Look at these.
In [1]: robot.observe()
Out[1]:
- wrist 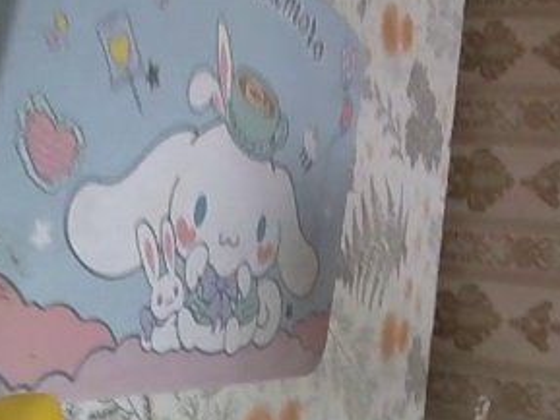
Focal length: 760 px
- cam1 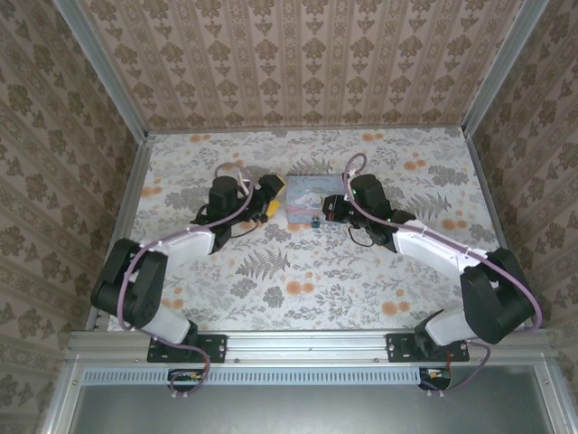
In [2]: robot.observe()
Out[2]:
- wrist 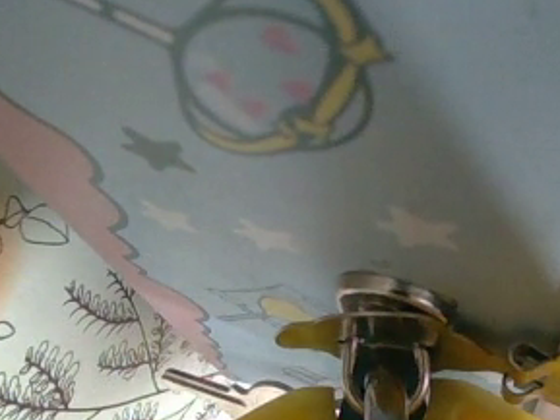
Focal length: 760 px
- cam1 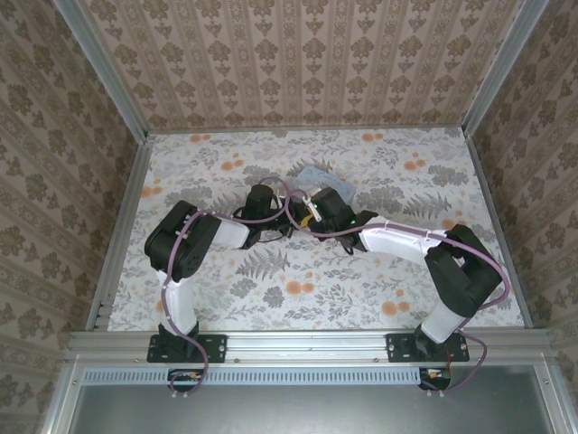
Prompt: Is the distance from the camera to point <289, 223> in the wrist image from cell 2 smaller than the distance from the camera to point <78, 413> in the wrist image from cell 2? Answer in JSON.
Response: {"estimate": true}

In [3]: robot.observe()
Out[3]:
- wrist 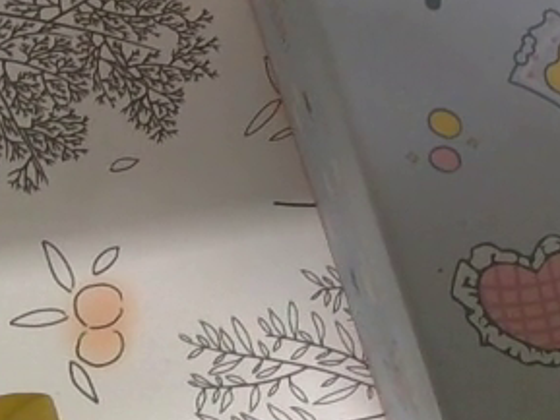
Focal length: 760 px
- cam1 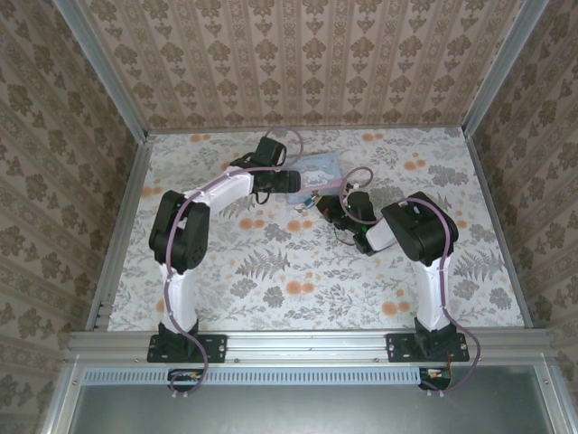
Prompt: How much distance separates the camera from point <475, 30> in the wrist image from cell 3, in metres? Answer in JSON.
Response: {"estimate_m": 0.088}

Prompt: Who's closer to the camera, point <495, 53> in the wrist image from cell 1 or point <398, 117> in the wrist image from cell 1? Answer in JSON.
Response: {"estimate": "point <398, 117> in the wrist image from cell 1"}

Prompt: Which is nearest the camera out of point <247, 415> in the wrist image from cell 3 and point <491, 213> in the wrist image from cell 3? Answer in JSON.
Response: {"estimate": "point <491, 213> in the wrist image from cell 3"}

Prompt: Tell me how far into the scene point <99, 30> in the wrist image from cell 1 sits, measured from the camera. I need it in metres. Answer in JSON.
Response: {"estimate_m": 0.159}

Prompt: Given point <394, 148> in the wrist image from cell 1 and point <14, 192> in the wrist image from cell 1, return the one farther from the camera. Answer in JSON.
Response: {"estimate": "point <394, 148> in the wrist image from cell 1"}

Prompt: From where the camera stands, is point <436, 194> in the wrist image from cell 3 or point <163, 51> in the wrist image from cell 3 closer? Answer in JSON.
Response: {"estimate": "point <436, 194> in the wrist image from cell 3"}

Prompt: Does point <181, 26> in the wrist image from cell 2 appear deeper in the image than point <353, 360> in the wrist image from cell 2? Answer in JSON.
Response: {"estimate": false}

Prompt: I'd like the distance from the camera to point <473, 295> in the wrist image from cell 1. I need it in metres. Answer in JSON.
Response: {"estimate_m": 0.752}

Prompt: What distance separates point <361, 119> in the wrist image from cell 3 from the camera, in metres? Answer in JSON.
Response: {"estimate_m": 0.087}

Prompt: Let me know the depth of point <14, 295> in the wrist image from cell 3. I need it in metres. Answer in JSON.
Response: {"estimate_m": 0.157}

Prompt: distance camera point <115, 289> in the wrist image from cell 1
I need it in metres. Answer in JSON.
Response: {"estimate_m": 0.173}

